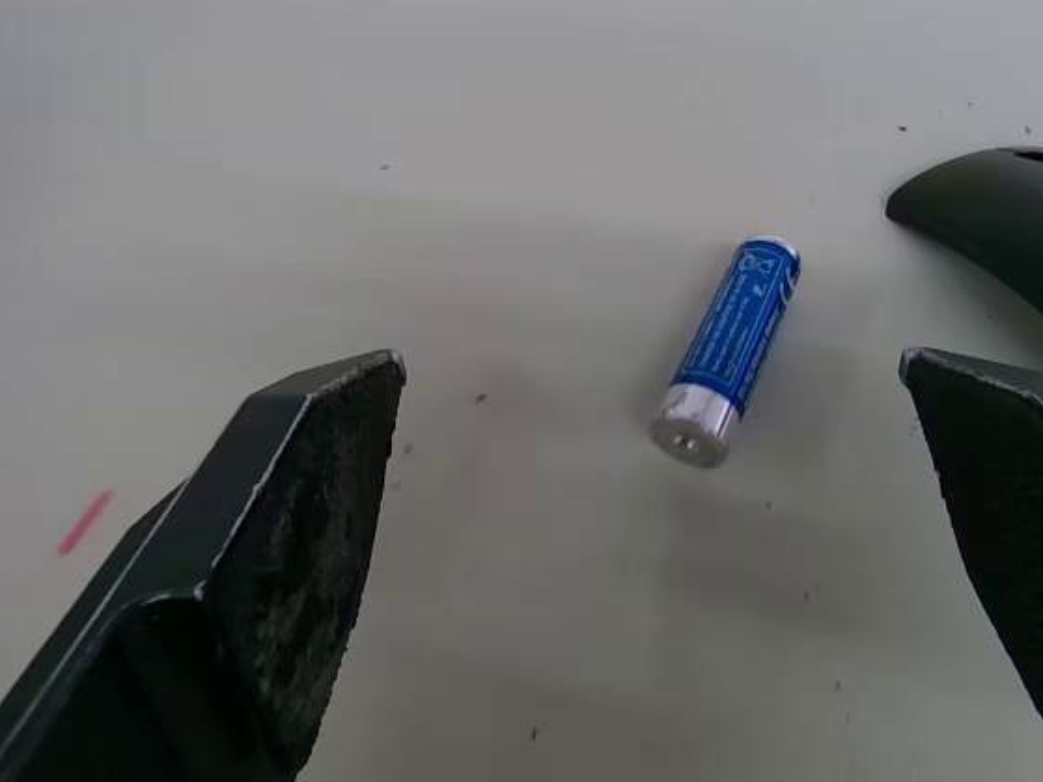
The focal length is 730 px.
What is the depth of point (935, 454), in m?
0.09
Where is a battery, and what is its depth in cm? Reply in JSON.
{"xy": [728, 348], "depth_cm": 13.3}
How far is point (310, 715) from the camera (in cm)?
6.8
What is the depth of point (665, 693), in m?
0.10
